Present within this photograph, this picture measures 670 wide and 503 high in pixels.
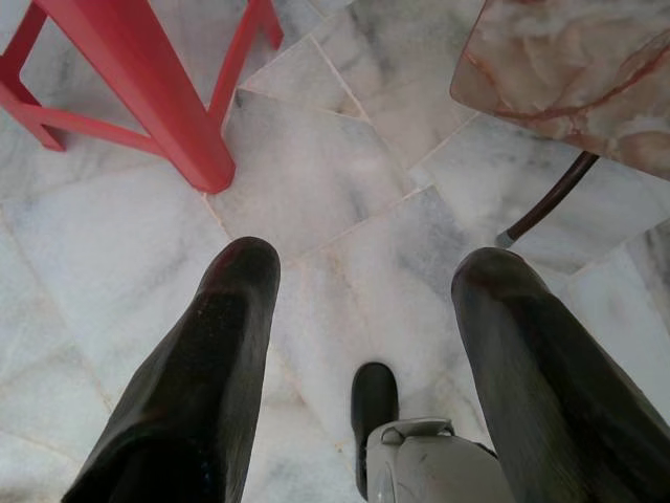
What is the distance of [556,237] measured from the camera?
69.5 cm

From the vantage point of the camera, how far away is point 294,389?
642 mm

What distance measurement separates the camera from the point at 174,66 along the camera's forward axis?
0.477 m

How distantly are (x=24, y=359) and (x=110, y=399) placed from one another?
0.153 metres

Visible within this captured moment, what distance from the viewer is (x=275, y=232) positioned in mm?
689

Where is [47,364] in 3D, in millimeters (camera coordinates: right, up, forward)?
(-448, -180, 653)

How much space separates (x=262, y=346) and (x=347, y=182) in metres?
0.635

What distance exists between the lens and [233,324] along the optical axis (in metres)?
0.068

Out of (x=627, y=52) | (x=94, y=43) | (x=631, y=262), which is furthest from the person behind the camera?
(x=631, y=262)

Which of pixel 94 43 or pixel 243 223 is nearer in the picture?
pixel 94 43

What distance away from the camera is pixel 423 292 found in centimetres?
67.3

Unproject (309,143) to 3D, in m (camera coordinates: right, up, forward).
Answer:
(-0.046, 0.181, 0.724)

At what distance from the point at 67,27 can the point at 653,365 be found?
88.2 cm

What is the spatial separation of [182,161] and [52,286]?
309 millimetres

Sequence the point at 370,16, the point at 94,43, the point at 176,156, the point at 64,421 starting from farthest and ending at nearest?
the point at 370,16
the point at 64,421
the point at 176,156
the point at 94,43

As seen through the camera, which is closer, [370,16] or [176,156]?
[176,156]

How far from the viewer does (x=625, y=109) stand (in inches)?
15.74

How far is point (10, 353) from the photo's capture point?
657 mm

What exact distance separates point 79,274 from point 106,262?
0.047 m

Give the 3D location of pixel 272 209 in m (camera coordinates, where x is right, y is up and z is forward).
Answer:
(-0.104, 0.065, 0.697)

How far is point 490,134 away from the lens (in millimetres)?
730

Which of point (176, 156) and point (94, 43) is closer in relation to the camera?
point (94, 43)

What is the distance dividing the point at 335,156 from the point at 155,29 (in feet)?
1.148
